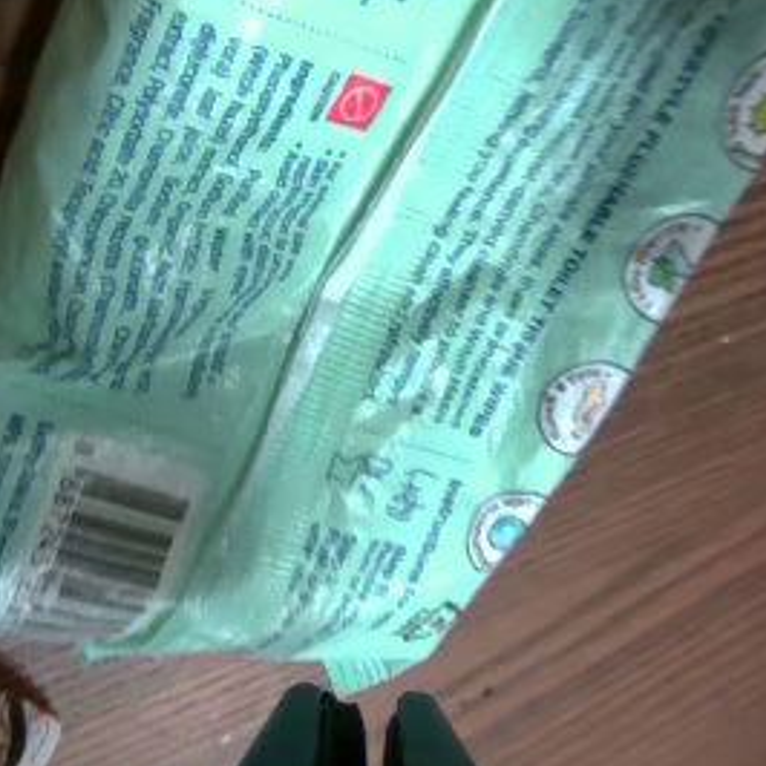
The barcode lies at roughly 3.9 inches from the camera.
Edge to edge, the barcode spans 0.5 inches.
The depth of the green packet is 3.5 inches.
